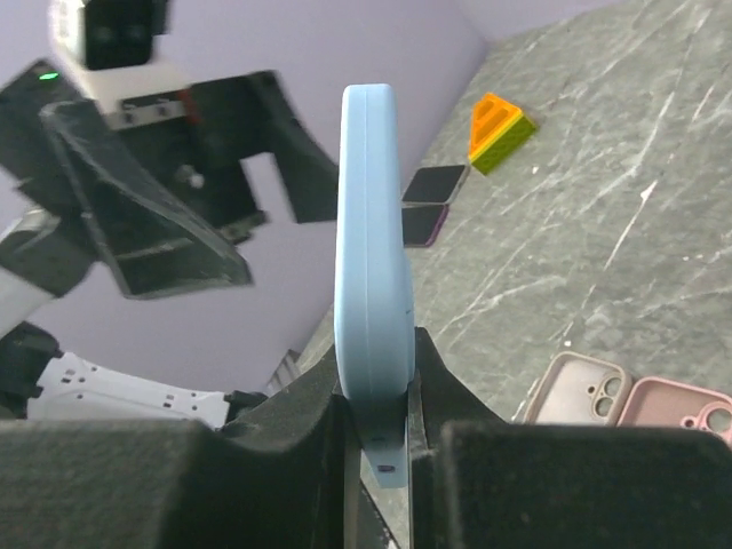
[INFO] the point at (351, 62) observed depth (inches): 33.8
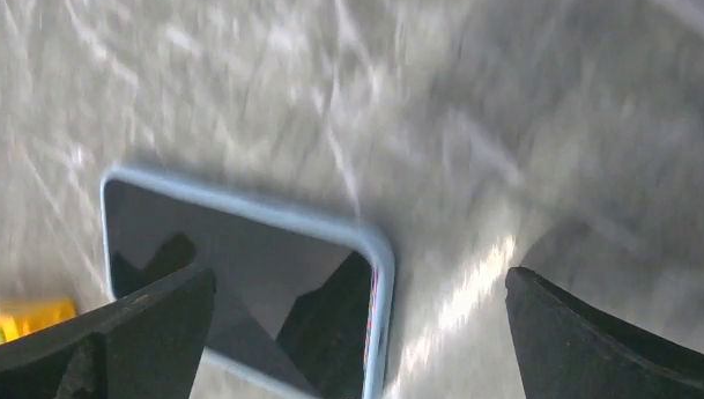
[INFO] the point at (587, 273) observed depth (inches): 5.6
